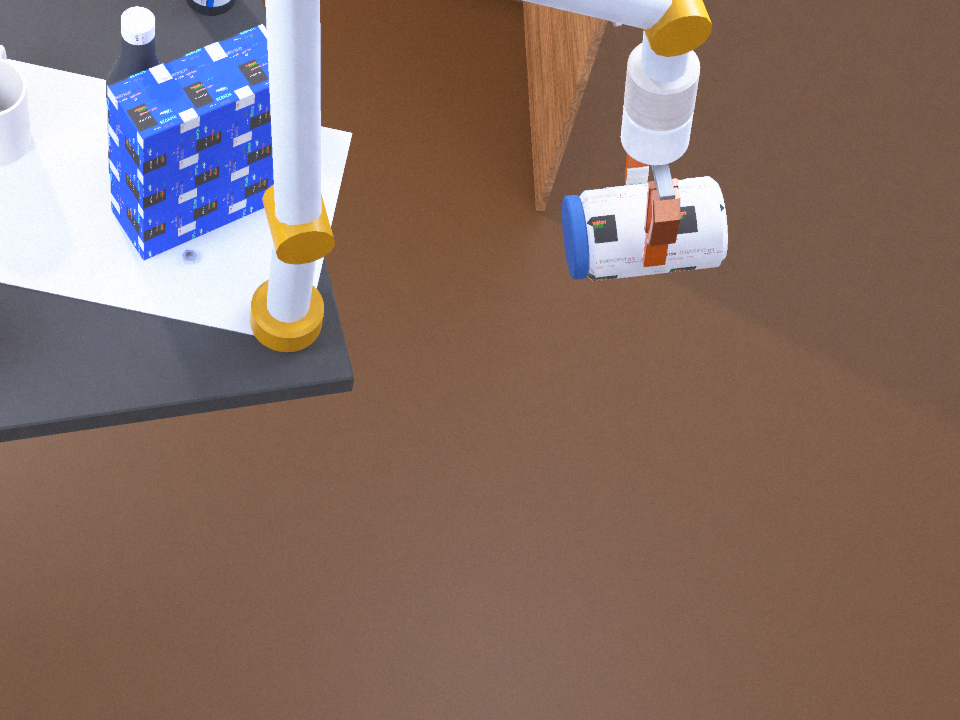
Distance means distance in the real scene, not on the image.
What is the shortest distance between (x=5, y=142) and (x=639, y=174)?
617 mm

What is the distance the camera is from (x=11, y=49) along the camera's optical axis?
1881 millimetres

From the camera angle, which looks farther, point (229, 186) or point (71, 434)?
point (71, 434)

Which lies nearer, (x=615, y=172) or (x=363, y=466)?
(x=363, y=466)

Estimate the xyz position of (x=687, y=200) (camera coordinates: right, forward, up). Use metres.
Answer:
(0.199, 1.762, 0.153)

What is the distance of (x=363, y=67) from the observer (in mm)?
3116

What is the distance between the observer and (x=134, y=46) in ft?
5.393

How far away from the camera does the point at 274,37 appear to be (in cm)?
136.7

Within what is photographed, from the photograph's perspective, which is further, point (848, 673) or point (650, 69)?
point (848, 673)

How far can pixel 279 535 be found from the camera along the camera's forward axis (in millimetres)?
2674

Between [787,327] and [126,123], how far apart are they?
159.4 cm

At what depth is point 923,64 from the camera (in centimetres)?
331.7

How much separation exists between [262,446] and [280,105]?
1.352 meters

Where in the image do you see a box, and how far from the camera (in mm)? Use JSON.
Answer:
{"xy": [191, 143], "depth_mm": 1659}

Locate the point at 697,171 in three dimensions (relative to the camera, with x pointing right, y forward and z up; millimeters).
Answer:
(370, 3119, 320)

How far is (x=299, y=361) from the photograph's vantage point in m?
1.756

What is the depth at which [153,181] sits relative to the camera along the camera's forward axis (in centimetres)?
167.5

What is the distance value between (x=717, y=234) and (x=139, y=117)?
55.5 centimetres
